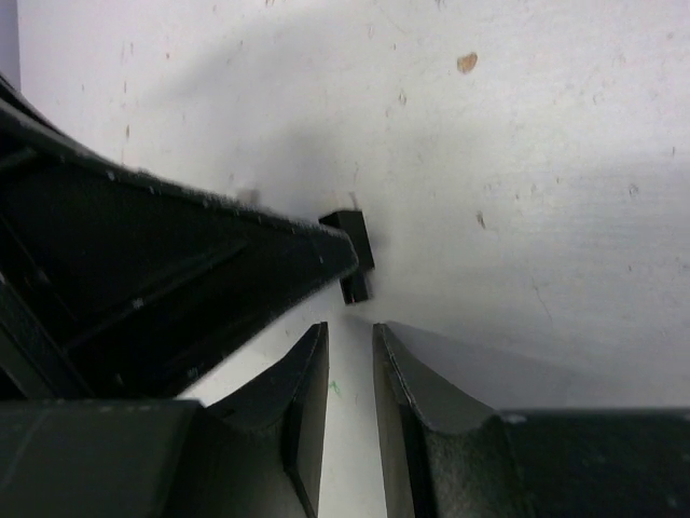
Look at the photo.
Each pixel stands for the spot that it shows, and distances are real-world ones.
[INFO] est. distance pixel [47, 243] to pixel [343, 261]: 75 mm
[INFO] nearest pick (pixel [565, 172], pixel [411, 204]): pixel [565, 172]
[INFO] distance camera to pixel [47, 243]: 94 mm
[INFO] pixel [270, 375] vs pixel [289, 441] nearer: pixel [289, 441]
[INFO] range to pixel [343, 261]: 131 mm
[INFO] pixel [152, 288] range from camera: 105 mm
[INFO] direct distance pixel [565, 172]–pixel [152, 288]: 109 mm
